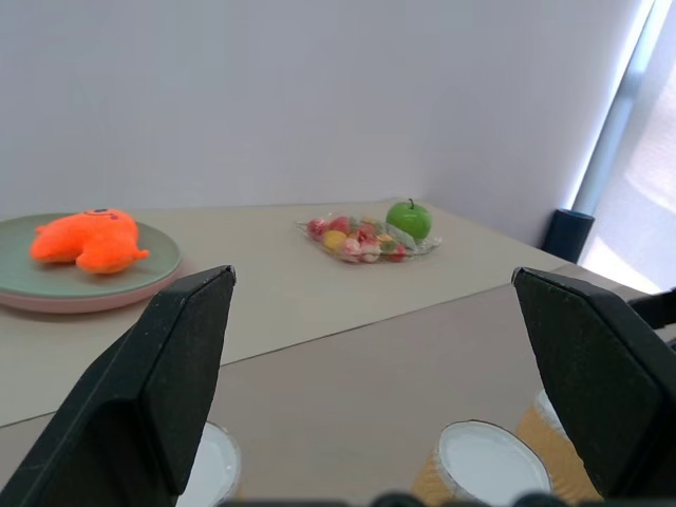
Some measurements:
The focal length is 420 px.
Is the spot at pixel (340,251) further back in the scene than the spot at pixel (20,267)?
Answer: yes
In this picture, how far from the camera is the spot at pixel (638,24)?
Answer: approx. 1437 millimetres
between the spot at pixel (438,484) and the spot at pixel (260,362) which is further from camera
Answer: the spot at pixel (260,362)
Which one is less deep in the scene, the spot at pixel (118,290) or the spot at pixel (596,138)?
Answer: the spot at pixel (118,290)
Estimate the real-world distance between the spot at pixel (638,24) and the spot at pixel (118,290).
Answer: approx. 1843 millimetres
Can you estimate how far the spot at pixel (20,267) is from the spot at pixel (438,484)?
Answer: approx. 421 millimetres
